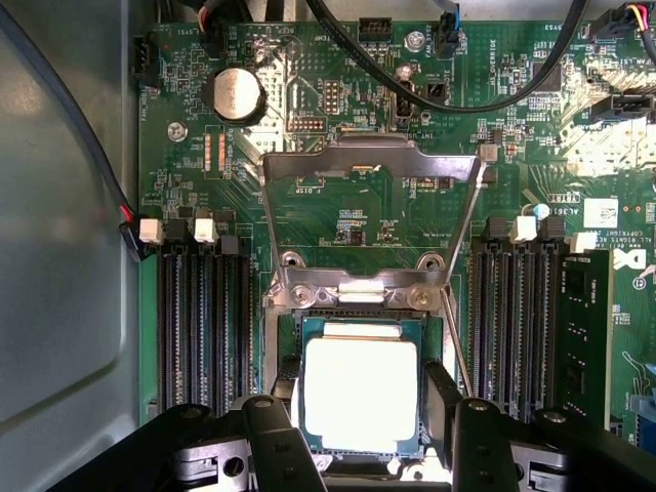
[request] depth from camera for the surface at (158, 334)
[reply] Around 6.4 inches.
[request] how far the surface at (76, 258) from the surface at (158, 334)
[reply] Around 1.9 inches.
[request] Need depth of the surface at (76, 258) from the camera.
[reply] Around 5.1 inches.
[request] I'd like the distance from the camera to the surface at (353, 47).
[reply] Around 5.2 inches.
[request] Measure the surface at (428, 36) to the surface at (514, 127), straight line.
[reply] Around 1.9 inches.
